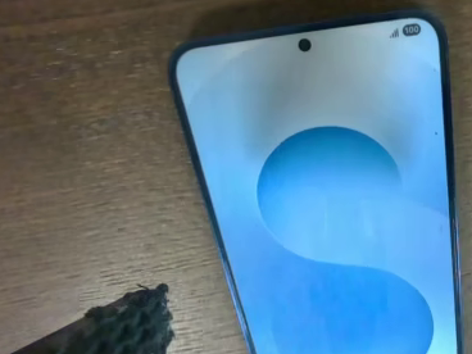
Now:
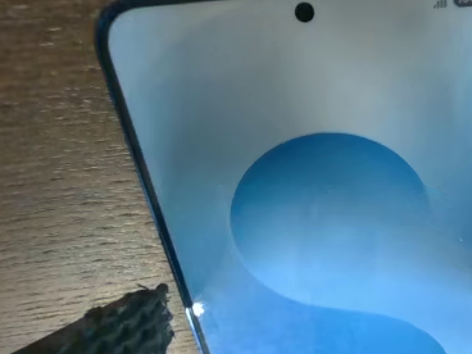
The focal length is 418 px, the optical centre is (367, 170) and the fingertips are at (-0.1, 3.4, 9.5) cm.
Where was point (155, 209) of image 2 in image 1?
[203, 190]
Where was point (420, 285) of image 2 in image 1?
[400, 242]
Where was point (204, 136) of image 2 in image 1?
[239, 133]
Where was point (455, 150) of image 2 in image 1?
[416, 135]
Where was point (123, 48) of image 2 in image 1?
[186, 75]
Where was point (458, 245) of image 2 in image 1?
[426, 209]
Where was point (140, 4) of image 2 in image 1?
[196, 46]
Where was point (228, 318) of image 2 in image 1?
[256, 275]
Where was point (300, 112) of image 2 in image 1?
[304, 113]
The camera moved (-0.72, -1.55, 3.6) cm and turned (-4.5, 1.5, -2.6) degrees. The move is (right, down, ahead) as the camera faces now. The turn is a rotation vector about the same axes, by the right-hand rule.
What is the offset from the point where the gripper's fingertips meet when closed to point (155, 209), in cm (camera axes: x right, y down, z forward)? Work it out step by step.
Same point in image 1: (203, 190)
Lens distortion: small
Without the rotation = (203, 190) rotated by (4.5, -1.5, 2.6) degrees = (190, 149)
Parallax in y = 149 − 209 = -60 px
Pixels from centre = 149 − 170 = -21 px
Depth = (focal length × move down − pixels from centre × move ahead) / parallax = (418 × (-1.55) − (-21) × 3.6) / (-60) = (-647.9 − (-75.6)) / (-60) = -572.3 / (-60) = 9.5 cm
Right of the camera = (x − centre x) × depth / focal length = (155 − 367) × 9.5 / 418 = -4.8 cm
Down from the camera = (y − centre y) × depth / focal length = (209 − 170) × 9.5 / 418 = 0.9 cm
Offset = (right, down, depth) − fingertips = (-4.8, 0.9, 9.5) − (-0.1, 3.4, 9.5) = (-4.7, -2.5, 0.0) cm
Between the fingers? no
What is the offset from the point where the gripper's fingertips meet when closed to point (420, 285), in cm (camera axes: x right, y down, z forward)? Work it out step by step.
Same point in image 1: (400, 242)
Lens distortion: small
Without the rotation = (400, 242) rotated by (4.5, -1.5, 2.6) degrees = (386, 210)
Parallax in y = 210 − 285 = -75 px
Pixels from centre = 210 − 170 = 40 px
Depth = (focal length × move down − pixels from centre × move ahead) / parallax = (418 × (-1.55) − 40 × 3.6) / (-75) = (-647.9 − 144) / (-75) = -791.9 / (-75) = 10.6 cm
Right of the camera = (x − centre x) × depth / focal length = (420 − 367) × 10.6 / 418 = 1.3 cm
Down from the camera = (y − centre y) × depth / focal length = (285 − 170) × 10.6 / 418 = 2.9 cm
Offset = (right, down, depth) − fingertips = (1.3, 2.9, 10.6) − (-0.1, 3.4, 9.5) = (1.4, -0.5, 1.1) cm
Between the fingers? maybe
